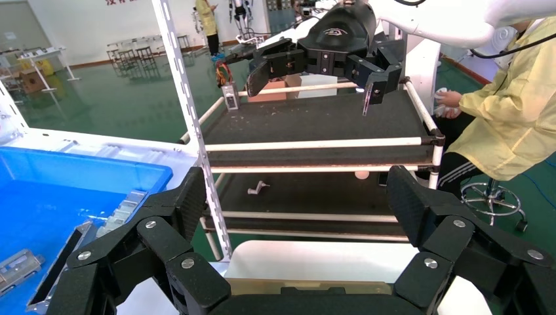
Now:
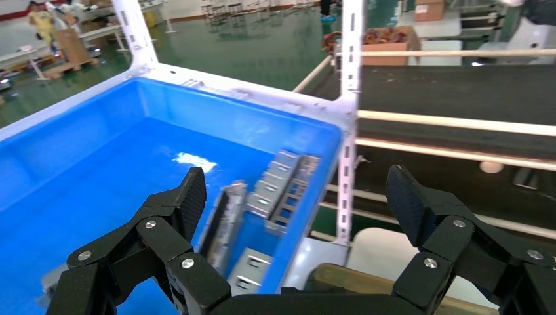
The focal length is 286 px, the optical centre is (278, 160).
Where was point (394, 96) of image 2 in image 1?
[274, 127]
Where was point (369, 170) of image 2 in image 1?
[268, 193]
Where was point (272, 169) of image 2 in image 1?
[122, 206]
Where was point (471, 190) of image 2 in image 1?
[350, 196]
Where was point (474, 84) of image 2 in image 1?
[335, 111]
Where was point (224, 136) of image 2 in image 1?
[87, 186]
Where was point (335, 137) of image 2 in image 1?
[167, 176]
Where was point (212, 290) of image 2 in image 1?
on the gripper
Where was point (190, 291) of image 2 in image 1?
on the gripper
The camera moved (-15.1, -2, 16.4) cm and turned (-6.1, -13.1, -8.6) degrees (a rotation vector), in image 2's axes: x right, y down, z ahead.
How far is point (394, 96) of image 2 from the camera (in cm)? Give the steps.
In image 1: (274, 127)
Lens distortion: small
With the camera's turn undone = (274, 127) rotated by (6.1, 13.1, 8.6) degrees = (348, 99)
Shift in x = 348 - 394 = -46 px
Pixels from centre = 348 - 278 = 70 px
Depth = (focal length × move right - pixels from centre × move ahead) / shift = (286 × (-15.1) - 70 × 16.4) / (-46) = (-4318.6 - 1148) / (-46) = -5466.6 / (-46) = 118.8 cm
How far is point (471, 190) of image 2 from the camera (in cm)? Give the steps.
In image 1: (350, 196)
Lens distortion: small
With the camera's turn undone = (350, 196) rotated by (6.1, 13.1, 8.6) degrees = (419, 183)
Shift in x = 419 - 471 = -52 px
Pixels from centre = 419 - 278 = 141 px
Depth = (focal length × move right - pixels from centre × move ahead) / shift = (286 × (-15.1) - 141 × 16.4) / (-52) = (-4318.6 - 2312.4) / (-52) = -6631 / (-52) = 127.5 cm
